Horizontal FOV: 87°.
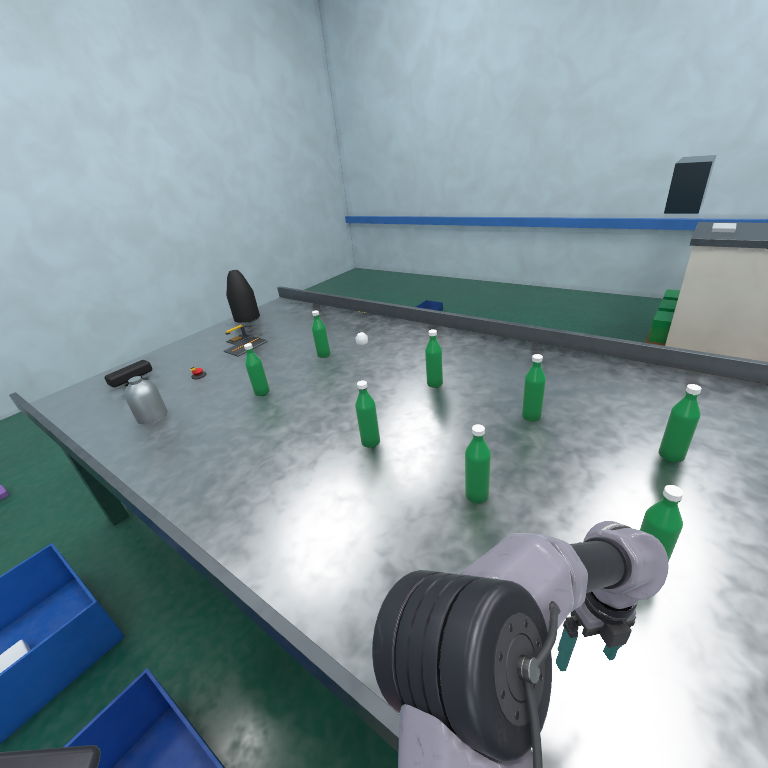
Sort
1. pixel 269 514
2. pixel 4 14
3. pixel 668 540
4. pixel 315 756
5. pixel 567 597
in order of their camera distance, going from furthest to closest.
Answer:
1. pixel 4 14
2. pixel 315 756
3. pixel 269 514
4. pixel 668 540
5. pixel 567 597

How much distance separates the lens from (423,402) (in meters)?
1.715

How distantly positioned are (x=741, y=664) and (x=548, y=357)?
1321 millimetres

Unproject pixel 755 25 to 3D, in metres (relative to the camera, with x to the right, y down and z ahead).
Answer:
(2.995, -2.890, 3.272)

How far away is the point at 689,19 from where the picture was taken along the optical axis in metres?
3.465

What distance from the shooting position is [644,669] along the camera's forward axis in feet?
2.671

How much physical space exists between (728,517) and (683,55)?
4.448 meters

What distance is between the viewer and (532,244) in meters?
5.097

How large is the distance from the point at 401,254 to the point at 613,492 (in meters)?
5.666

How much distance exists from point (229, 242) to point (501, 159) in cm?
347.1

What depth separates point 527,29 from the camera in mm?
4142

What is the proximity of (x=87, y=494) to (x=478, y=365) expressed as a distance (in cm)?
269.7

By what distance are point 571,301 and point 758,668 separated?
4.469m

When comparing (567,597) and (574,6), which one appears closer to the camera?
(567,597)

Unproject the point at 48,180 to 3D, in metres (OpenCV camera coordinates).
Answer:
(-2.967, -1.800, 3.589)

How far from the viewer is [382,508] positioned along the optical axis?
4.074ft

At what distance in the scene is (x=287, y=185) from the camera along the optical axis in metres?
5.562

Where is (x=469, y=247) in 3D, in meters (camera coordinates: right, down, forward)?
(1.183, -1.889, 5.617)

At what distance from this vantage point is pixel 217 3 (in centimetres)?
433.6

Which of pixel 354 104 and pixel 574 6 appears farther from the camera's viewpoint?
pixel 354 104

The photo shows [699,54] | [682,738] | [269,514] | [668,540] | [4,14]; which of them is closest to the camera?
[682,738]

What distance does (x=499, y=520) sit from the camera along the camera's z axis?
1159 millimetres

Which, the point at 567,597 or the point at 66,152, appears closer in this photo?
the point at 567,597
